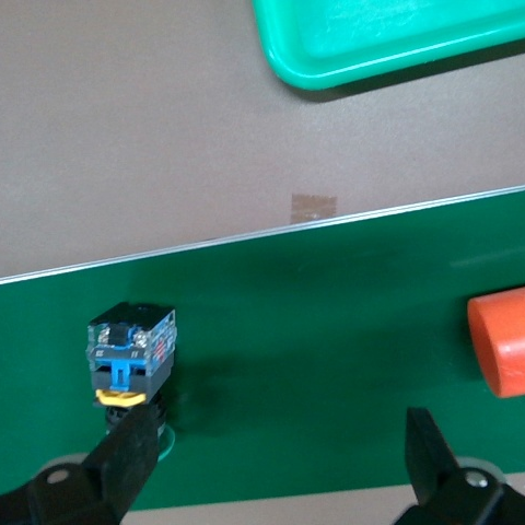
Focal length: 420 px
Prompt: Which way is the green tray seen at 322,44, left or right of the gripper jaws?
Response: right

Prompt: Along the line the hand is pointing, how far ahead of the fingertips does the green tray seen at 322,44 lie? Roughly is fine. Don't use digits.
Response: four inches

